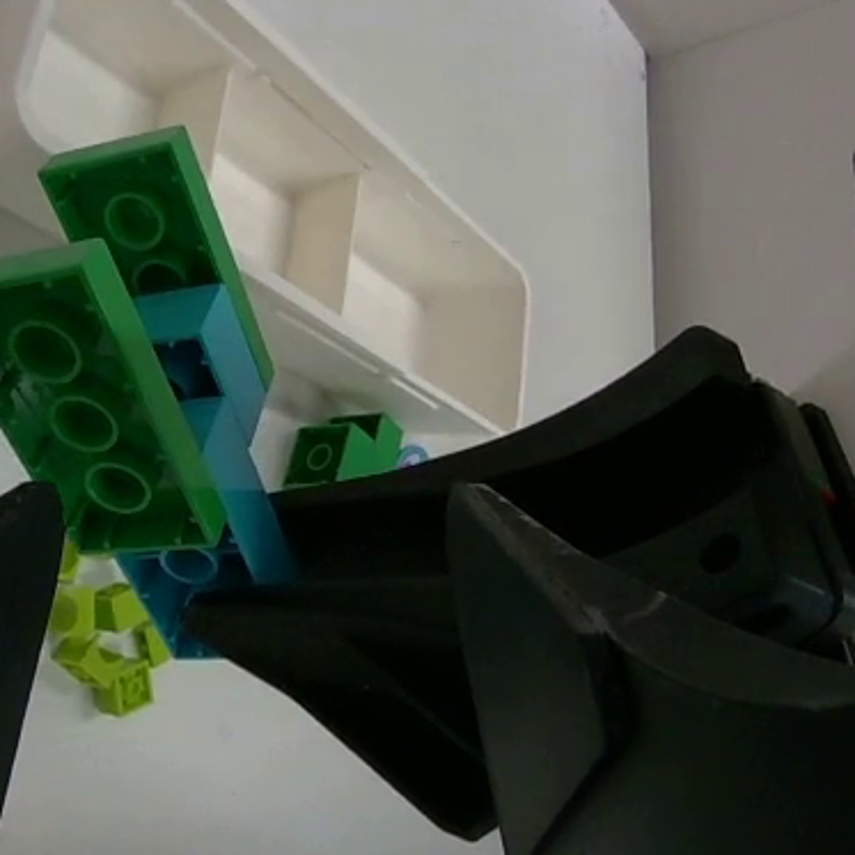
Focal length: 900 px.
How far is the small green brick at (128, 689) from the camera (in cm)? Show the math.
True span ≈ 2.1 cm
Endpoints: (104, 711), (150, 670)
Apparent span = √((150 - 104)² + (711 - 670)²) = 62 px
Distance = focal length × true span / apparent span = 900 × 2.1 / 62 = 30.5 cm
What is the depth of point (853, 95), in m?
0.805
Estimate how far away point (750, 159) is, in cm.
85.2
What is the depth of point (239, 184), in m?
0.395
